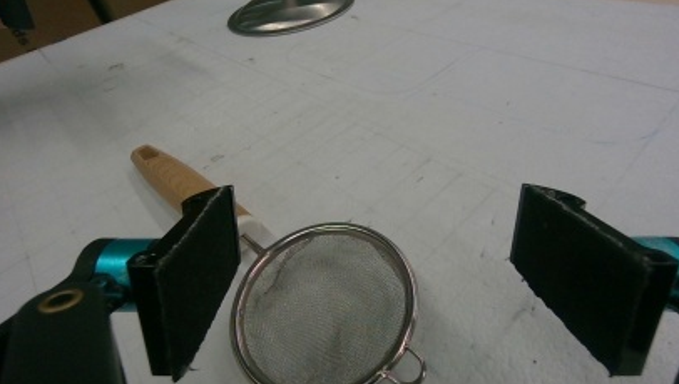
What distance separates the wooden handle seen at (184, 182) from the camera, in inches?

7.5 in

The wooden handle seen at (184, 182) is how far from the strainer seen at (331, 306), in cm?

10.5 cm

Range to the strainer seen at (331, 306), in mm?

144 mm

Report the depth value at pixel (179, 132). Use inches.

10.2 in

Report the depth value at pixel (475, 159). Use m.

0.192 m

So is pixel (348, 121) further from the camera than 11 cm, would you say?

yes

